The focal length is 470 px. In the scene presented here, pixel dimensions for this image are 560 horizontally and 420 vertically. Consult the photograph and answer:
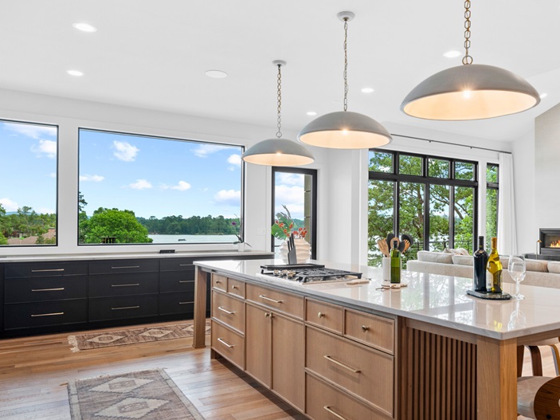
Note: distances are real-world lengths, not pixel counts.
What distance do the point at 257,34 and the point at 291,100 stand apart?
6.30ft

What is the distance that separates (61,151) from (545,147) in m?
7.84

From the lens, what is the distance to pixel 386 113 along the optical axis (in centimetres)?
678

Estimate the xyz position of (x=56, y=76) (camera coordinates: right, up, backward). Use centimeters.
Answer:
(-225, 134, -521)

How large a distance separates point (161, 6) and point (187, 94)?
2132 millimetres

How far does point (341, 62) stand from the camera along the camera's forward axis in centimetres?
464

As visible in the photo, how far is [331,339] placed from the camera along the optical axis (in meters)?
2.28

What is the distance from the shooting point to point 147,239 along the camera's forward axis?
643 cm

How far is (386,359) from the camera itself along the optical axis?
1884mm

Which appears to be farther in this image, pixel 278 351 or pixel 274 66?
pixel 274 66

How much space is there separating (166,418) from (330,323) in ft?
4.10

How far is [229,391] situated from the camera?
3229 mm

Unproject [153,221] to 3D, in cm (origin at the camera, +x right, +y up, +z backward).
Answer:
(-165, -18, -648)

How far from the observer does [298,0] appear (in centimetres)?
343

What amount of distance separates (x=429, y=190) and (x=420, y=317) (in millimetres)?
7149

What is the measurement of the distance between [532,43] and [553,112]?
512cm

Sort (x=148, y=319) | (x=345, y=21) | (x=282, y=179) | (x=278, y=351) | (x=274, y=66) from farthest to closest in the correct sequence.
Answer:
(x=282, y=179) → (x=148, y=319) → (x=274, y=66) → (x=345, y=21) → (x=278, y=351)

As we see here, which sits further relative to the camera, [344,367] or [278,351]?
[278,351]

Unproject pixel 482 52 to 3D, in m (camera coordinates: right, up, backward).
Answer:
(1.87, 1.44, -4.25)

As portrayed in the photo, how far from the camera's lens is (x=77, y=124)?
19.8 feet

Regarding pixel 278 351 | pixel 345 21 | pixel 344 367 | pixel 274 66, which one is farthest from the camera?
pixel 274 66

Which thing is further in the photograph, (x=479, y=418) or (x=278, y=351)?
(x=278, y=351)

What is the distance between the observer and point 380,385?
1.92 metres
